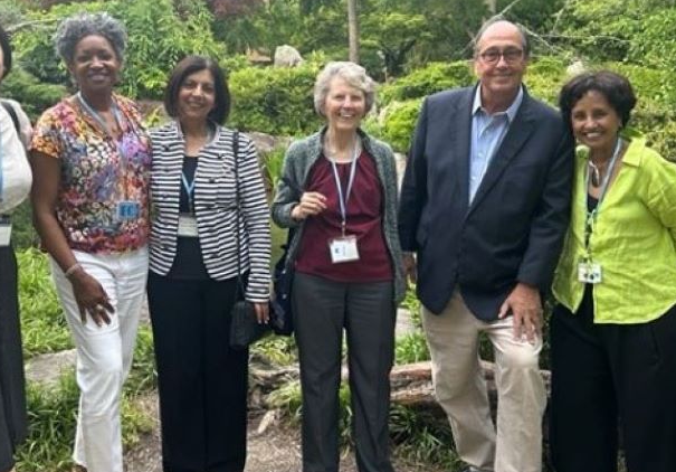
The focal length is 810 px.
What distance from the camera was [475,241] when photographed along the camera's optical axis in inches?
109

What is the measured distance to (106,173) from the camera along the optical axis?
2688 mm

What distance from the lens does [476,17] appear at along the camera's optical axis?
15760mm

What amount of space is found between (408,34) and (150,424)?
44.9 feet

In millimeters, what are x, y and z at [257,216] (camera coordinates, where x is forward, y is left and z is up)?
(2936, 291, 72)

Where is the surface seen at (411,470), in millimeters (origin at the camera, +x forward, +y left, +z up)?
(3482, -307, -976)

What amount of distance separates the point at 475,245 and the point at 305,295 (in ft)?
2.05

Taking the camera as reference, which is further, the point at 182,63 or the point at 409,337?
the point at 409,337

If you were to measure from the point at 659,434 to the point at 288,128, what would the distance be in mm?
8996

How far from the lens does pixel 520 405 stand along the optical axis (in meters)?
2.83

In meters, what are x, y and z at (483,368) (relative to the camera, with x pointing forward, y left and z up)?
(3.58, -0.63, -0.57)

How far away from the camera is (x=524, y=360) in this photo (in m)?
2.78

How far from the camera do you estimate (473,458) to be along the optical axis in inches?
126

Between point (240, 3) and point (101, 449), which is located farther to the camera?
point (240, 3)

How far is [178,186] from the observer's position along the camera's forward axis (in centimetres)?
282

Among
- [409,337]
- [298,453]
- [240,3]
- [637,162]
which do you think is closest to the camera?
[637,162]

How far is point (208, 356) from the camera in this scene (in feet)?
9.87

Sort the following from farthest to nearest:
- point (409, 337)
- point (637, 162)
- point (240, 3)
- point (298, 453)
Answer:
point (240, 3)
point (409, 337)
point (298, 453)
point (637, 162)

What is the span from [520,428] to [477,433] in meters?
0.34

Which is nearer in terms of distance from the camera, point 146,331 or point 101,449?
point 101,449

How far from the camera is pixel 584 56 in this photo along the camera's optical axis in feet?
34.7

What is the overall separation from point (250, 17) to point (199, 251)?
14205mm

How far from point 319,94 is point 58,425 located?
6.36 ft
